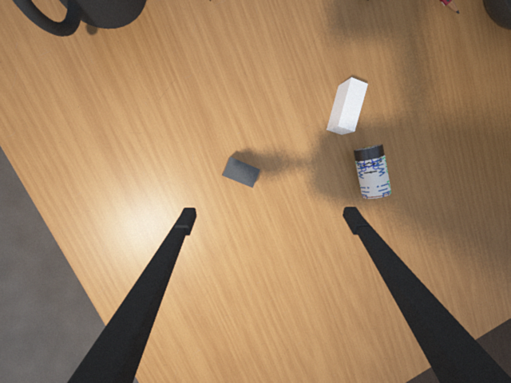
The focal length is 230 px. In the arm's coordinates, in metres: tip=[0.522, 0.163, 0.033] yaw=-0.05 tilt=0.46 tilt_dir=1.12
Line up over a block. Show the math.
Block: at (240, 171)
Where the gripper would land: (242, 191)
Error right in the picture ≈ -0.005 m
Error up in the picture ≈ 0.024 m
Picture right, in the arm's axes = (cos(yaw), sin(yaw)) = (cos(-0.05), sin(-0.05)) = (0.999, -0.050)
Picture up, in the arm's axes = (-sin(yaw), cos(yaw)) = (0.050, 0.999)
Move = error right * picture right + error up * picture up = -0.005 * (0.999, -0.050) + 0.024 * (0.050, 0.999) = (-0.004, 0.024) m
New position = tip + move = (0.522, 0.163) + (-0.004, 0.024) = (0.518, 0.187) m
Distance to move = sqrt((-0.004)^2 + 0.024^2) = 0.024 m
Already lined up (within 0.02 m)? 0.024 >= 0.02, so no
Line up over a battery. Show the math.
Battery: at (372, 171)
Where the gripper would land: (242, 191)
Error right in the picture ≈ 0.150 m
Error up in the picture ≈ 0.023 m
Picture right, in the arm's axes = (cos(yaw), sin(yaw)) = (cos(-0.05), sin(-0.05)) = (0.999, -0.050)
Picture up, in the arm's axes = (-sin(yaw), cos(yaw)) = (0.050, 0.999)
Move = error right * picture right + error up * picture up = 0.150 * (0.999, -0.050) + 0.023 * (0.050, 0.999) = (0.151, 0.015) m
New position = tip + move = (0.522, 0.163) + (0.151, 0.015) = (0.673, 0.178) m
Distance to move = sqrt(0.151^2 + 0.015^2) = 0.152 m
Already lined up (within 0.02 m)? 0.152 >= 0.02, so no
